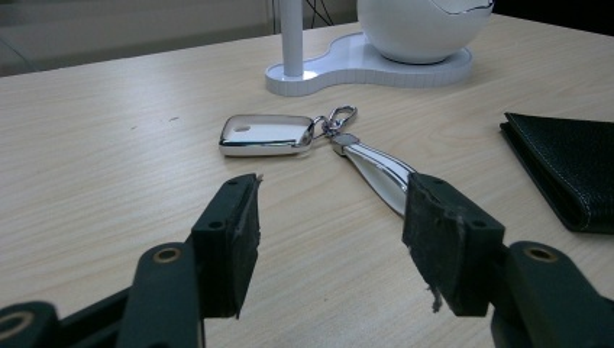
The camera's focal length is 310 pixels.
The depth of the silver key fob at (x=257, y=134) is 22.7 cm.
The real-world length of the silver key fob at (x=257, y=134) comes to approximately 6.5 cm.
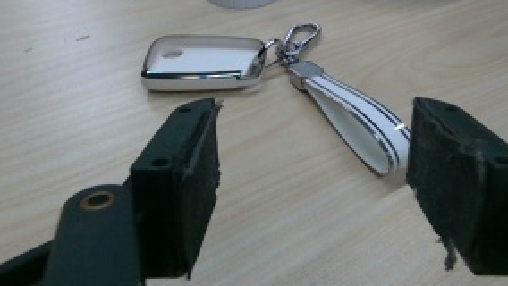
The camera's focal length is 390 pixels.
The depth of the silver key fob at (x=194, y=63) is 21.3 cm.
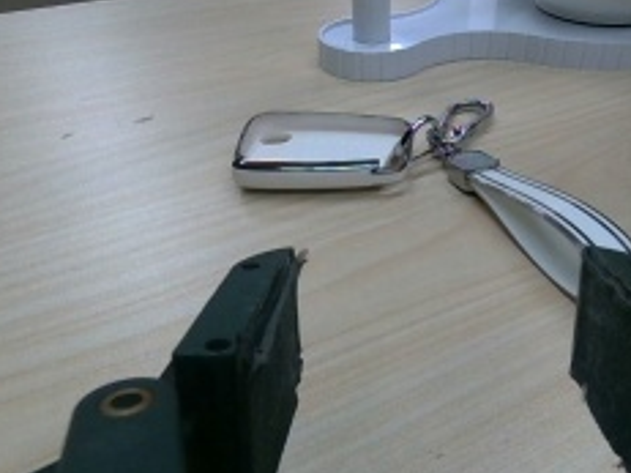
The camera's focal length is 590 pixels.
The depth of the silver key fob at (x=304, y=149) is 22.2 cm.
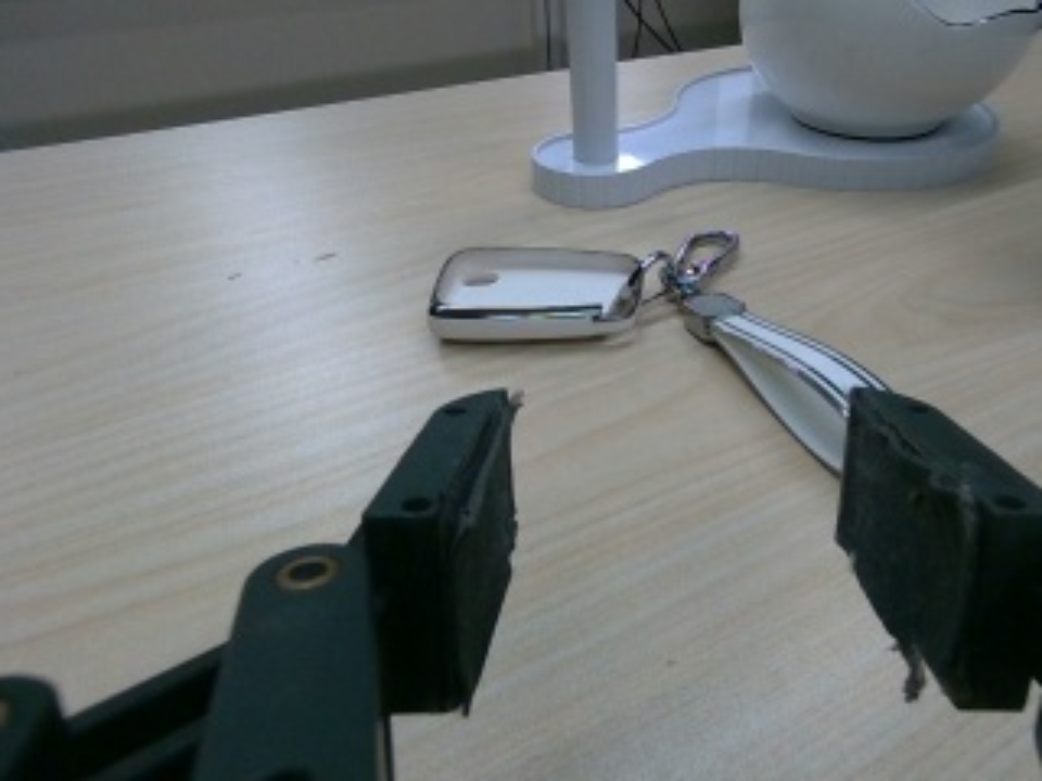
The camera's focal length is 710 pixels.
The depth of the silver key fob at (x=512, y=294) is 22.5 cm.
